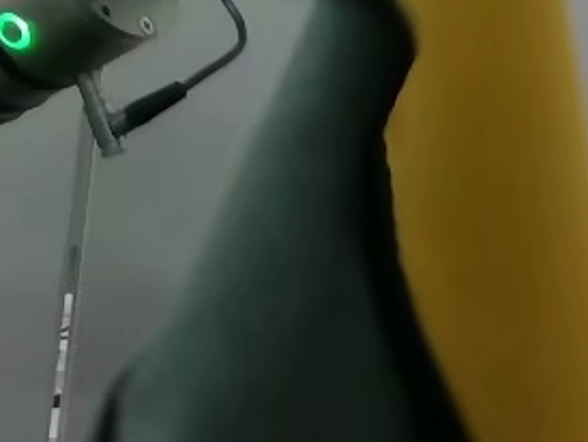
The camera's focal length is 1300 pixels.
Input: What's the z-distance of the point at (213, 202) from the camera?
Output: The depth is 76.6 centimetres.
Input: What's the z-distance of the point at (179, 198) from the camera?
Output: The depth is 76.0 centimetres.
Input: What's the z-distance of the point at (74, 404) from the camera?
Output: The depth is 76.3 centimetres.
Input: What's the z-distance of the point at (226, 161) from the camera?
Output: The depth is 76.7 centimetres.
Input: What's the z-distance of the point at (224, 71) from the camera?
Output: The depth is 75.7 centimetres.
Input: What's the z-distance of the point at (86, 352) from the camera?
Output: The depth is 75.8 centimetres.
